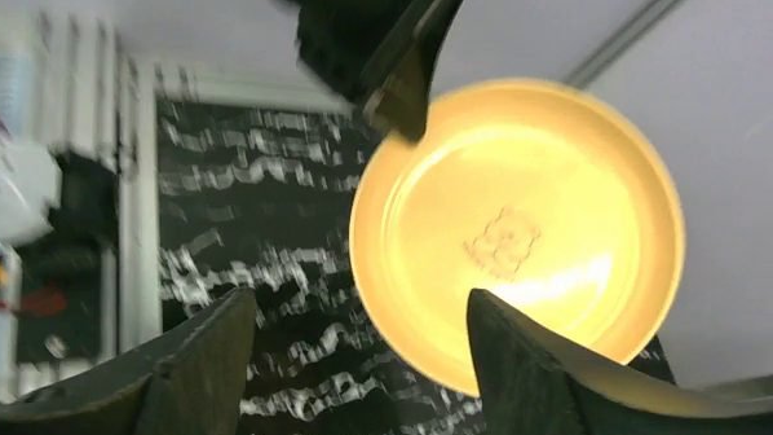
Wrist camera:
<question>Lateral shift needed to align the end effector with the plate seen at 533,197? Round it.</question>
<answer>Around 0.11 m right.</answer>
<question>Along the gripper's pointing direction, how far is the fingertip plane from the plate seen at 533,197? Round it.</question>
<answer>About 0.15 m.</answer>
